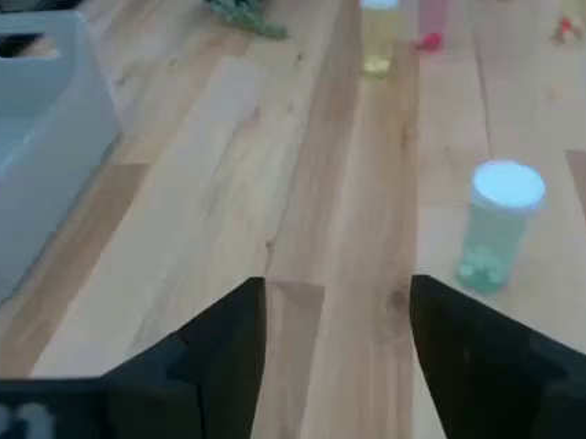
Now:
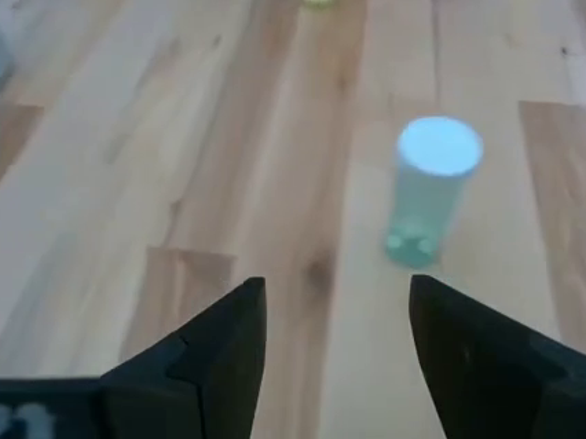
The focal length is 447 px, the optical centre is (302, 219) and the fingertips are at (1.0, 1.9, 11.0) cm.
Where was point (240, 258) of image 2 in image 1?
[328, 287]
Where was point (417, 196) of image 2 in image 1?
[487, 229]
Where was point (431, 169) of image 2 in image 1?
[503, 202]
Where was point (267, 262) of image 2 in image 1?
[353, 290]
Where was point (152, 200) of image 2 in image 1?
[248, 240]
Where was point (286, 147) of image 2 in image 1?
[361, 195]
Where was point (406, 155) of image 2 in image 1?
[479, 191]
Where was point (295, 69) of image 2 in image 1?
[361, 129]
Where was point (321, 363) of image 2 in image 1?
[409, 377]
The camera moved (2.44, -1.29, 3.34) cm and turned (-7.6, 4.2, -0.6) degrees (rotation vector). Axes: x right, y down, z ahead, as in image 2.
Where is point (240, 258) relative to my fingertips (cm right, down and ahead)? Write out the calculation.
In image 1: (328, 287)
Lens distortion: small
Corrected for the turn = (328, 287) rotated by (7.6, -4.2, 0.6) degrees = (295, 227)
Disparity in x = 295 - 240 = 55 px
Pixels from centre = 295 - 302 = -7 px
Depth = (focal length · move right - pixels from centre · move ahead) / disparity = (447 · 2.44 - (-7) · 3.34) / 55 = (1090.68 - (-23.38)) / 55 = 1114.06 / 55 = 20.3 cm
Right of the camera = (x - centre x) · depth / focal length = (240 - 302) · 20.3 / 447 = -2.8 cm
Down from the camera = (y - centre y) · depth / focal length = (258 - 219) · 20.3 / 447 = 1.8 cm
Offset = (right, down, depth) - fingertips = (-2.8, 1.8, 20.3) - (1.0, 1.9, 11.0) = (-3.8, -0.1, 9.3) cm
Is that point where the fingertips would close? no
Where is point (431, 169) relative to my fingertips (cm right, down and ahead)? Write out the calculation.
In image 1: (503, 202)
Lens distortion: small
Corrected for the turn = (503, 202) rotated by (7.6, -4.2, 0.6) degrees = (468, 145)
Disparity in x = 468 - 431 = 37 px
Pixels from centre = 468 - 302 = 166 px
Depth = (focal length · move right - pixels from centre · move ahead) / disparity = (447 · 2.44 - 166 · 3.34) / 37 = (1090.68 - 554.44) / 37 = 536.24 / 37 = 14.5 cm
Right of the camera = (x - centre x) · depth / focal length = (431 - 302) · 14.5 / 447 = 4.2 cm
Down from the camera = (y - centre y) · depth / focal length = (169 - 219) · 14.5 / 447 = -1.6 cm
Offset = (right, down, depth) - fingertips = (4.2, -1.6, 14.5) - (1.0, 1.9, 11.0) = (3.2, -3.5, 3.5) cm
Is that point where the fingertips would close? no
